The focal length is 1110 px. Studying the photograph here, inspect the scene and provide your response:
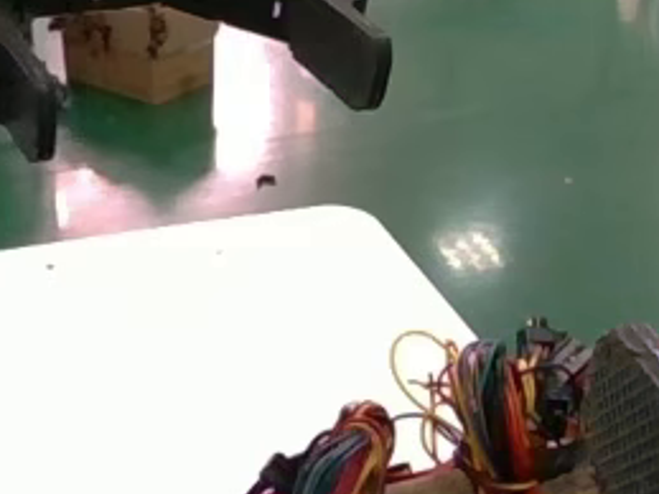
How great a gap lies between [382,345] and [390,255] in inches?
5.79

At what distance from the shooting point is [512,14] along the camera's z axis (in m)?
3.772

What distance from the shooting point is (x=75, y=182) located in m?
2.651

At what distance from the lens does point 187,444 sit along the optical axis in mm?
863

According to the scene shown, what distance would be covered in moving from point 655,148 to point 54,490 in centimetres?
236.3

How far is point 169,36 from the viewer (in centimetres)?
299.5

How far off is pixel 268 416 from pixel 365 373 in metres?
0.100

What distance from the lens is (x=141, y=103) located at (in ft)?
10.122

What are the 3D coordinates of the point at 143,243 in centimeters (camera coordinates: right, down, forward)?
(-19.2, -0.4, 111.8)

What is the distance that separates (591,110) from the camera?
3108 mm

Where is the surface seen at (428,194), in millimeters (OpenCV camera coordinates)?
(216, -119, 2658)

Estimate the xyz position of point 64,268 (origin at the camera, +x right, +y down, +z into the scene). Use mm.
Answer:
(-262, 21, 1067)

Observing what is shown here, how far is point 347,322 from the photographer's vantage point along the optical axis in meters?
1.015

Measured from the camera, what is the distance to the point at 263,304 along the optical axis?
1.032m

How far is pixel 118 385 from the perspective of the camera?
3.023 ft

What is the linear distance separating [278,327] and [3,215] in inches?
65.74
